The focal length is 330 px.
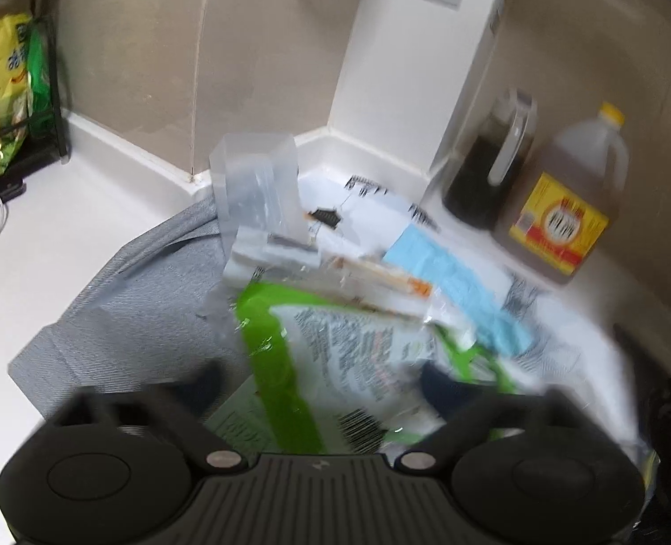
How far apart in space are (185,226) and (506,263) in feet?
1.262

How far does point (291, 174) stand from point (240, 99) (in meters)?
0.085

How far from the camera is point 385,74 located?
342 millimetres

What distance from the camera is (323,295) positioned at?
0.525ft

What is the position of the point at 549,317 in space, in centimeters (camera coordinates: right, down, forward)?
(23.7, 4.8, 30.9)

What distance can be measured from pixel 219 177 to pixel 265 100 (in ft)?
0.313

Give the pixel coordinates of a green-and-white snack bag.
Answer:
(333,364)

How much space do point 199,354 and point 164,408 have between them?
5.17 inches

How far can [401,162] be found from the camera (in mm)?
398

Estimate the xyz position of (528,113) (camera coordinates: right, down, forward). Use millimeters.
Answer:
(242, -199, 328)

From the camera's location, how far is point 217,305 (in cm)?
23.0

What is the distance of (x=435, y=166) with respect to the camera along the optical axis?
414 millimetres

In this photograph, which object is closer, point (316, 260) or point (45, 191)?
point (316, 260)

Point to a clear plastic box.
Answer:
(256, 181)

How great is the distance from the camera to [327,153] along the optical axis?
424 mm

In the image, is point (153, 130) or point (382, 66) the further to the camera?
point (382, 66)

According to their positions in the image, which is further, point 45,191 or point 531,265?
point 531,265

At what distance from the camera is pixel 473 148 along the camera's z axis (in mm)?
399

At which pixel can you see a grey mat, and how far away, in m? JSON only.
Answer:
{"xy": [132, 306], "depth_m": 0.206}

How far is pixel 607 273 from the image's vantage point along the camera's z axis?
427mm

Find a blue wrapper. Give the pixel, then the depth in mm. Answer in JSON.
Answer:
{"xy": [458, 279], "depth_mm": 258}
